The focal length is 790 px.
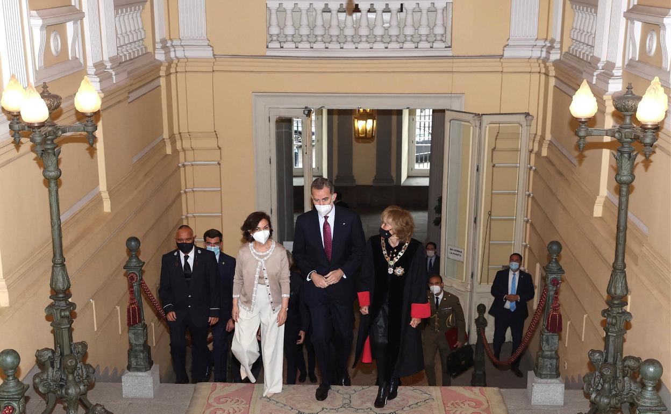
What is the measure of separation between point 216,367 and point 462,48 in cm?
565

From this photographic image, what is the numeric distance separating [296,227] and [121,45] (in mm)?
3628

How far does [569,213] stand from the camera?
8859 millimetres

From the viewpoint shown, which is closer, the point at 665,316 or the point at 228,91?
the point at 665,316

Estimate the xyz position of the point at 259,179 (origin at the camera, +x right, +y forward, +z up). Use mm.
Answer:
(-1112, 11609, 400)

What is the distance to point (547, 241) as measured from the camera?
396 inches

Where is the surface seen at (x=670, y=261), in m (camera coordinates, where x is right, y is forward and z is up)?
(2.57, 6.05, -0.41)

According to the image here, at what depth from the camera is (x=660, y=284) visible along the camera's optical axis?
6.17 metres

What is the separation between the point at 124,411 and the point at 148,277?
3.28 metres

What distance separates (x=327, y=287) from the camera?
6.60 metres

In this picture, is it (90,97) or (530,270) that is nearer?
(90,97)

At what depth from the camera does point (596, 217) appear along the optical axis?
8.09m

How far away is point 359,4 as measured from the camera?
10.9 m

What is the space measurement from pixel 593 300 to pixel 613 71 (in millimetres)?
2240

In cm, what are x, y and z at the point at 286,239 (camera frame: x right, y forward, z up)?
(-81, 1302, -54)

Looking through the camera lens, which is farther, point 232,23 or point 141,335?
point 232,23

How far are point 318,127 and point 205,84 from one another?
8.05m

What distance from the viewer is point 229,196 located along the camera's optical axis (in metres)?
11.6

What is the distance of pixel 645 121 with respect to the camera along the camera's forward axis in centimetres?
527

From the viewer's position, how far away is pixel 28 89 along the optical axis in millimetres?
5246

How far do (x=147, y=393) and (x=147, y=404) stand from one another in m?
0.11
